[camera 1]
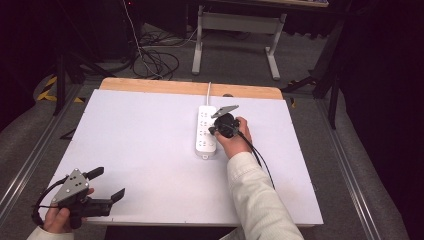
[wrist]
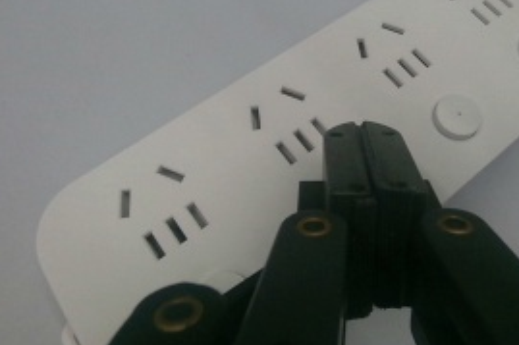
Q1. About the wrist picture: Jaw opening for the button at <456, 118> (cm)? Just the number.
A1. 1.5

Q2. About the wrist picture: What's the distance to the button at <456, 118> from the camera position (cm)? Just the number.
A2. 12.5

